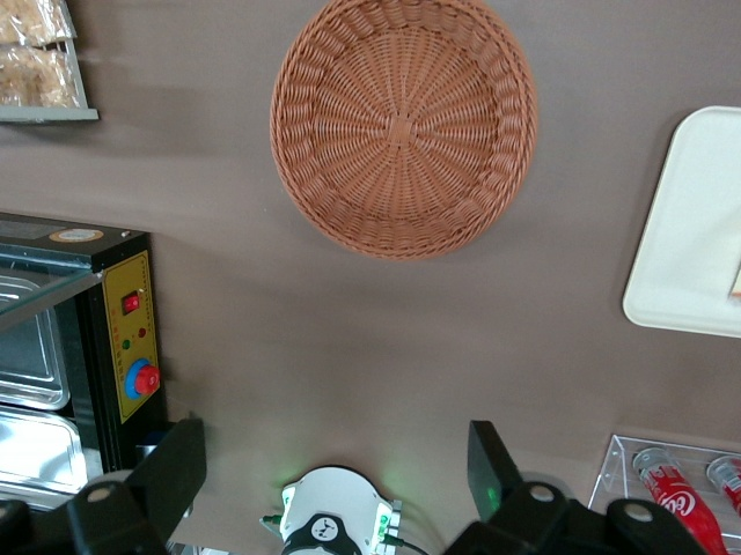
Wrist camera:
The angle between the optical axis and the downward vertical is 22 deg.
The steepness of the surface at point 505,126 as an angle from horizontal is 54 deg.
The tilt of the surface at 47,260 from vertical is 78 deg.
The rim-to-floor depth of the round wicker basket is 4.6 cm.
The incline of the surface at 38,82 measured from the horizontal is 11 deg.
